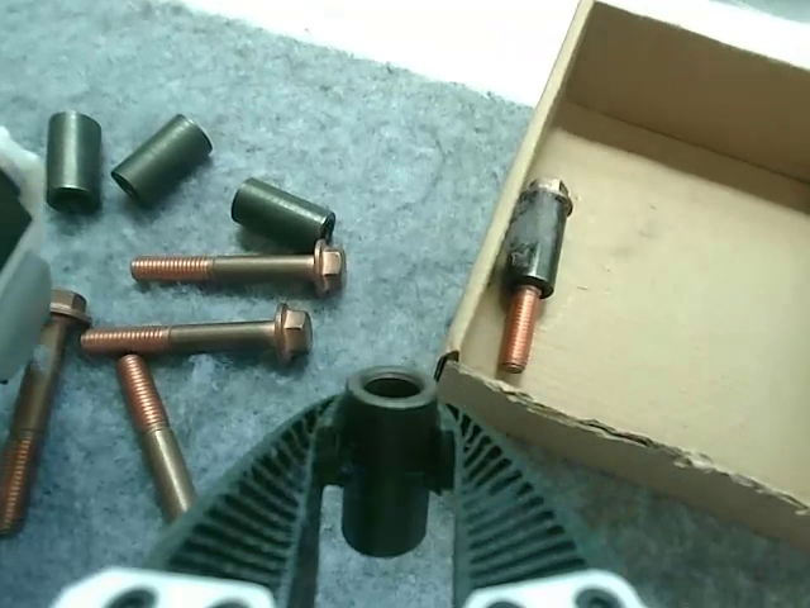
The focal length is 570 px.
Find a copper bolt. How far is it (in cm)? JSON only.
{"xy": [68, 307], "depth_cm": 18.5}
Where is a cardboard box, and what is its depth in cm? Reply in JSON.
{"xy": [665, 380], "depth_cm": 20.2}
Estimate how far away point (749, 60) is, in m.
0.208
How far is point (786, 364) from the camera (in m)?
0.208
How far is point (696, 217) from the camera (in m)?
0.231
